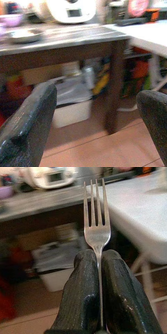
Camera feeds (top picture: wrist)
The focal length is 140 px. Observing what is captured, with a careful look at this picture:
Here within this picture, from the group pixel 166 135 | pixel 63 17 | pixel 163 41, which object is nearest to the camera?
pixel 166 135

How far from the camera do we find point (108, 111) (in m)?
0.904

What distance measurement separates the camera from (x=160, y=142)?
7.6 cm

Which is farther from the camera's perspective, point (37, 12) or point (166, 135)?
point (37, 12)

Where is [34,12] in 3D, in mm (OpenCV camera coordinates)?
(-337, -490, 986)

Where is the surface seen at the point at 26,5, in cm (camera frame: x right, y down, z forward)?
(-39.2, -53.6, 97.9)

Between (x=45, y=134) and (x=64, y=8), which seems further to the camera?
(x=64, y=8)

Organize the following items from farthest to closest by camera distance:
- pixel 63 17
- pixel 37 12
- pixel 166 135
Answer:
pixel 37 12
pixel 63 17
pixel 166 135

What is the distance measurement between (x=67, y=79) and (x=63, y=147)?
1.628 feet

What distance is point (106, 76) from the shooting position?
3.481 ft

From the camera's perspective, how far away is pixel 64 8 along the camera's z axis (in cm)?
87.5

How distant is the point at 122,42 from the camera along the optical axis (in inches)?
25.18

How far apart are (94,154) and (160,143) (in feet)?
2.982

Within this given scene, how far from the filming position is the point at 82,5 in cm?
89.9

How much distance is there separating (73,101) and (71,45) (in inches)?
20.21

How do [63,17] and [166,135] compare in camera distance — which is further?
[63,17]

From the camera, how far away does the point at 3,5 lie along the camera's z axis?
0.941m

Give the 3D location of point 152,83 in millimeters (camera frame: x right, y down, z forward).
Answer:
(423, 1, 839)

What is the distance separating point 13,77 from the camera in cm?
104.8

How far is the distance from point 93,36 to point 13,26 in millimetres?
570

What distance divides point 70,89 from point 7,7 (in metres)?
0.687

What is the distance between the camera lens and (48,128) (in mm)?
87

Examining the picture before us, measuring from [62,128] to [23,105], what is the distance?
1.061 meters
